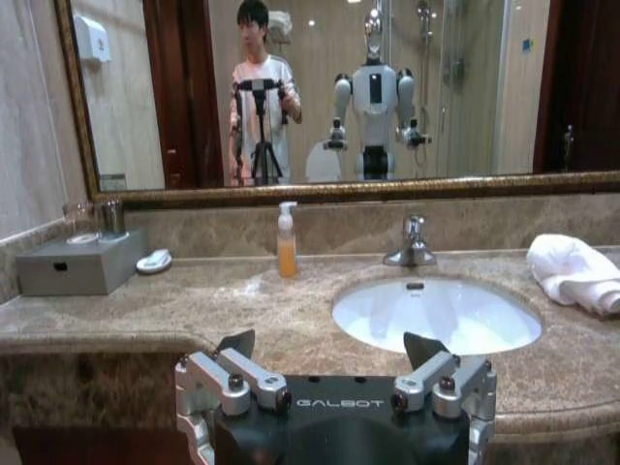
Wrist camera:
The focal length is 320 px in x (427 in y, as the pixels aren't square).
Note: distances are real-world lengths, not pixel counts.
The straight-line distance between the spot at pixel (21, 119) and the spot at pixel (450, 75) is 273.3 centimetres.
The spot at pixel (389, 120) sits 125.3 centimetres from the camera.
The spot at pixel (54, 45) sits 93.2 centimetres from the camera.
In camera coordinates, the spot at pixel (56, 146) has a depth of 95.4 centimetres.
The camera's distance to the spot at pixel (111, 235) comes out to 89.4 centimetres.
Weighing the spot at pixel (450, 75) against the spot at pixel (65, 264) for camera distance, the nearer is the spot at pixel (65, 264).
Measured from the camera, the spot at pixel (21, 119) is 85.6 centimetres away.
